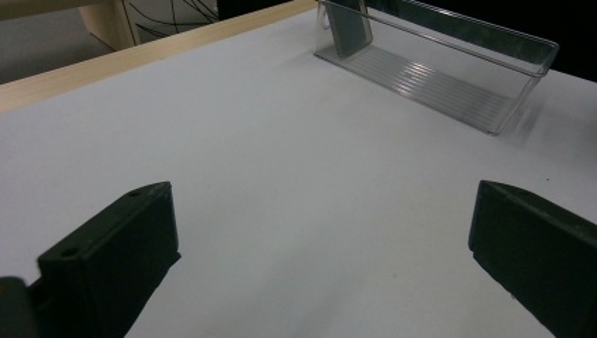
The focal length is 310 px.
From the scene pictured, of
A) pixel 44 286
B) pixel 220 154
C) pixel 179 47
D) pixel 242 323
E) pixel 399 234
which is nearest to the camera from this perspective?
pixel 44 286

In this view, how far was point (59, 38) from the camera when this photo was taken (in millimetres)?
1774

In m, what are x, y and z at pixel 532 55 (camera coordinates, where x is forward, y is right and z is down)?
(0.331, 0.256, -0.124)

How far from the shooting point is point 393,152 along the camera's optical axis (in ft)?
0.982

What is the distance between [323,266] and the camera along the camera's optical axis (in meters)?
0.210

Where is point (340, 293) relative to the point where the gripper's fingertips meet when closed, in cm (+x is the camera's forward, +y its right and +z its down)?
(8.5, 1.8, 7.3)

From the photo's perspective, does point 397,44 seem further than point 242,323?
Yes

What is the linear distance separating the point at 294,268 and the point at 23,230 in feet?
0.614

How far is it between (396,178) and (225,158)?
0.154 meters

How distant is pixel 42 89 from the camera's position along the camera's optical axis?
13.80 inches

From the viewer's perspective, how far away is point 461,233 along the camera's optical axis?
0.790 ft

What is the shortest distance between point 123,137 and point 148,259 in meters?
0.248

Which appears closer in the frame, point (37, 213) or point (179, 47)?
point (37, 213)

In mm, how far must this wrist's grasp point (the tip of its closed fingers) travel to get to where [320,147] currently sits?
184

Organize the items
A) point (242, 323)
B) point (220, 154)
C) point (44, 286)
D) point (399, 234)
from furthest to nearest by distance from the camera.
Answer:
point (220, 154)
point (399, 234)
point (242, 323)
point (44, 286)

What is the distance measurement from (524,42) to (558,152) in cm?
12.4

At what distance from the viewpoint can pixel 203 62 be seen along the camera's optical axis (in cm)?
38.8

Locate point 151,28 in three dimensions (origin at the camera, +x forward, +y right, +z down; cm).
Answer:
(185.5, -89.8, -85.9)

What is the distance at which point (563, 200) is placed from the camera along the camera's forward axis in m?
0.274

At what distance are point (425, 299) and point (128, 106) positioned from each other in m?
0.320

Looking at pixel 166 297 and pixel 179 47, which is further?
pixel 179 47

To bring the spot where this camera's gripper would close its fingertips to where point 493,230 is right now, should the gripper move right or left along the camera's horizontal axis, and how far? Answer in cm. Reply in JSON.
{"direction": "right", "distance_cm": 4.8}

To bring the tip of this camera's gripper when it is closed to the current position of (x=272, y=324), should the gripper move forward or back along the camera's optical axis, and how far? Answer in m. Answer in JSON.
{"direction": "forward", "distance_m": 0.068}

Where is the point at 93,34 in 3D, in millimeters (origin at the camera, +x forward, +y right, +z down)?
(1808, -1221, -805)

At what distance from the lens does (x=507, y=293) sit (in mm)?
208

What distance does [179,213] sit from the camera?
0.751 ft

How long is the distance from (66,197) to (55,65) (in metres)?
1.804
